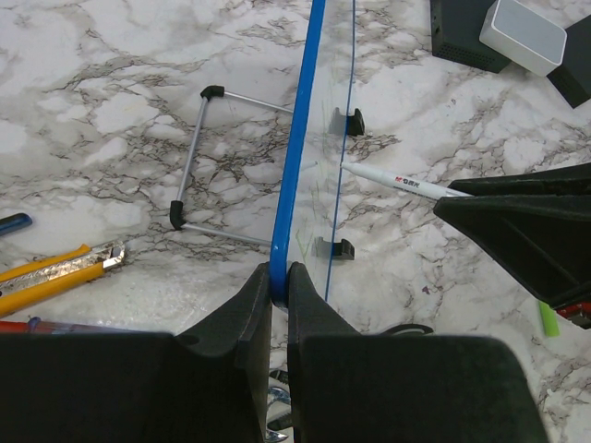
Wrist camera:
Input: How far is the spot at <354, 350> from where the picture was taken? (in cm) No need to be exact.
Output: 3 centimetres
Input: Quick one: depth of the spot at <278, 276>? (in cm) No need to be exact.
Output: 13 centimetres
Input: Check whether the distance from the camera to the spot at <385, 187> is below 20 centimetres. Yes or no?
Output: no
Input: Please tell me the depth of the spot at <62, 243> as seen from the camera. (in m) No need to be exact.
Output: 0.30 metres
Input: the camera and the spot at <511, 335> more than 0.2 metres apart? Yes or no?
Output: yes
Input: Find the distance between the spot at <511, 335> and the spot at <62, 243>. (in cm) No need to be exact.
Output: 44 centimetres
